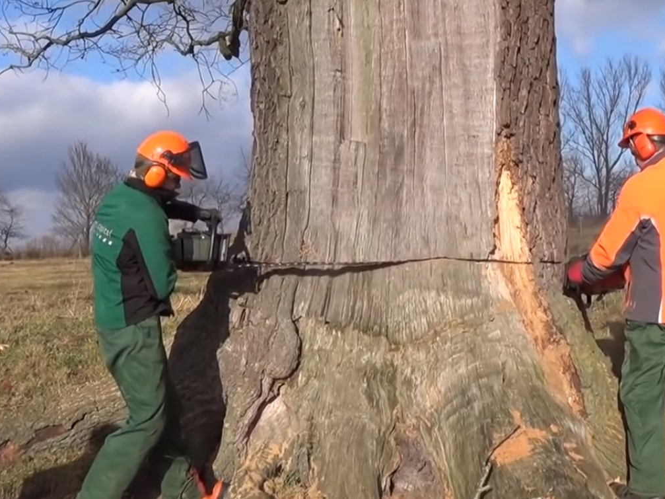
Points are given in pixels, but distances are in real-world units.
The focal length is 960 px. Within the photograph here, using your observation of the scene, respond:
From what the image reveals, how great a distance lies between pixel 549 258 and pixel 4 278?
20.6 m

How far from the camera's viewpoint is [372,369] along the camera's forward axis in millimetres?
4722

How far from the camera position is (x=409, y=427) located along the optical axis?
4570mm

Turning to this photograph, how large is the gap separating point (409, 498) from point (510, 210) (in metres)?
1.49

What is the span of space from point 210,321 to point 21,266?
26.6 m

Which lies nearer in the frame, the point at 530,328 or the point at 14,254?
the point at 530,328

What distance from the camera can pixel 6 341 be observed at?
9121 millimetres

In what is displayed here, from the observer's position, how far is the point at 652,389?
15.9ft

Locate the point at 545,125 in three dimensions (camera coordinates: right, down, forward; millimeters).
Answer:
(1104, -643, 4975)

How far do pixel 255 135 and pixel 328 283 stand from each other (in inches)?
37.3

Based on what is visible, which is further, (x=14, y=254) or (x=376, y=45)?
(x=14, y=254)

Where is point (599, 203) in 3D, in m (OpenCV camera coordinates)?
(13.56, -2.32, 48.83)

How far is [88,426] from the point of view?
588 cm

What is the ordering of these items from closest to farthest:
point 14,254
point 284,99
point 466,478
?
point 466,478 < point 284,99 < point 14,254

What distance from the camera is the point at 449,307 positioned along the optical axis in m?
4.70

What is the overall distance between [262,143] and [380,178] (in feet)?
2.49

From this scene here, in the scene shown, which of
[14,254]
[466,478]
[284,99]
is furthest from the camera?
[14,254]

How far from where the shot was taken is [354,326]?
4808mm

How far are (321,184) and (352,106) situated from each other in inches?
16.4

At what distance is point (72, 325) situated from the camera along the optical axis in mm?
9926

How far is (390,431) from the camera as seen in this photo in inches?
182

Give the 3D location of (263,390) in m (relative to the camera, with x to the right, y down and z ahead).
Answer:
(-0.35, 0.72, 4.87)
